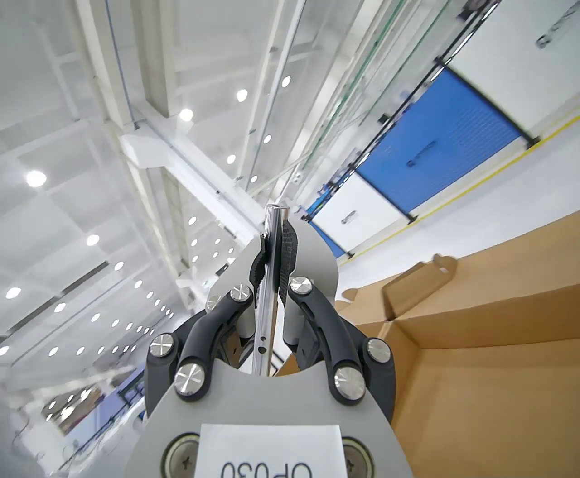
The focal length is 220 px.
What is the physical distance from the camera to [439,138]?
2.394m

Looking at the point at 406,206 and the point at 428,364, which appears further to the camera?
the point at 406,206

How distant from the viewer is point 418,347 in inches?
13.89

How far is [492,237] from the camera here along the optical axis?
145.7cm

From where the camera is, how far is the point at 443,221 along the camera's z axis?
2.264 metres

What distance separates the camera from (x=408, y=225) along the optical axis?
3.004 meters

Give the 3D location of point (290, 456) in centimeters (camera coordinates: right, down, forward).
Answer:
(0.3, 4.8, 4.5)

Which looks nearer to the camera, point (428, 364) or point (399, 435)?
point (399, 435)

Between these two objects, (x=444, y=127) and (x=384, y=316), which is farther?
(x=444, y=127)

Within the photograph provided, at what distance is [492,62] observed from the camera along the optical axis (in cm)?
171.2

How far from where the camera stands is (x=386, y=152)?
2900mm

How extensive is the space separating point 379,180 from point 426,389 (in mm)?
3366

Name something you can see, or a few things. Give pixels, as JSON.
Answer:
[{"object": "rod", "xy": [267, 294]}]

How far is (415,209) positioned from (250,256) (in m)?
3.646

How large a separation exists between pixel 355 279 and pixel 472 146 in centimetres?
216.9

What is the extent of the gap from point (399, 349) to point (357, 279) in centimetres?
293.6

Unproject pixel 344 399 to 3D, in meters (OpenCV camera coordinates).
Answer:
(0.017, 0.042, 0.054)

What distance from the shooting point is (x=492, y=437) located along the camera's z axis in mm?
178
